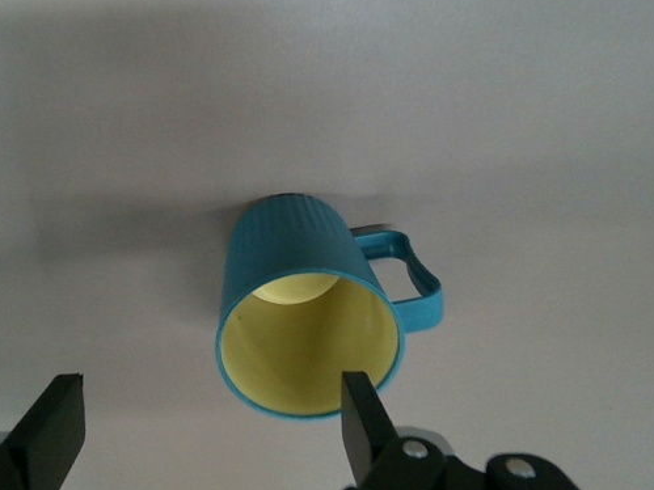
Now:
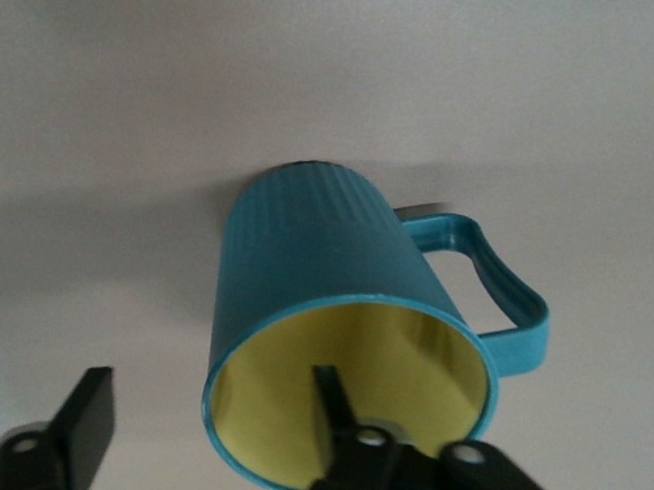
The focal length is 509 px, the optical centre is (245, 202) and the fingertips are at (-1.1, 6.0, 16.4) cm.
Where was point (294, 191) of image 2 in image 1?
[276, 213]
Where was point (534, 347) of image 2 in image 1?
[429, 309]
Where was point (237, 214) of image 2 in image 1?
[237, 233]
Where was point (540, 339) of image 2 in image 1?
[437, 304]
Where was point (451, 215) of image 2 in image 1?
[391, 231]
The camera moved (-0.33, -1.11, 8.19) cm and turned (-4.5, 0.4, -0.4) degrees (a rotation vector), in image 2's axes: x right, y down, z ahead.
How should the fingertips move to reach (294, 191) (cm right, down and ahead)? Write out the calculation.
In image 1: (276, 213)
Lens distortion: small
Corrected for the turn = (276, 213) rotated by (4.5, -0.4, 0.4) degrees = (273, 173)
Shift in x = 273 - 294 = -21 px
Pixels from centre = 273 - 245 = 28 px
Depth = (focal length × move right - pixels from centre × move ahead) / shift = (509 × (-0.33) - 28 × 8.19) / (-21) = (-167.97 - 229.32) / (-21) = -397.29 / (-21) = 18.9 cm
Right of the camera = (x - centre x) × depth / focal length = (294 - 245) × 18.9 / 509 = 1.8 cm
Down from the camera = (y - centre y) × depth / focal length = (191 - 202) × 18.9 / 509 = -0.4 cm
From the fingertips = (right, down, depth) - fingertips = (1.8, -0.4, 18.9) - (-1.1, 6.0, 16.4) = (2.9, -6.4, 2.5) cm
Between the fingers? no
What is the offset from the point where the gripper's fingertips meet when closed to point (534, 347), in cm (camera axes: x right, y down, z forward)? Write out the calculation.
In image 1: (429, 309)
Lens distortion: small
Corrected for the turn = (429, 309) rotated by (4.5, -0.4, 0.4) degrees = (422, 269)
Shift in x = 422 - 534 = -112 px
Pixels from centre = 422 - 245 = 177 px
Depth = (focal length × move right - pixels from centre × move ahead) / shift = (509 × (-0.33) - 177 × 8.19) / (-112) = (-167.97 - 1449.63) / (-112) = -1617.6 / (-112) = 14.4 cm
Right of the camera = (x - centre x) × depth / focal length = (534 - 245) × 14.4 / 509 = 8.2 cm
Down from the camera = (y - centre y) × depth / focal length = (347 - 202) × 14.4 / 509 = 4.1 cm
From the fingertips = (right, down, depth) - fingertips = (8.2, 4.1, 14.4) - (-1.1, 6.0, 16.4) = (9.3, -1.9, -2.0) cm
Between the fingers? no
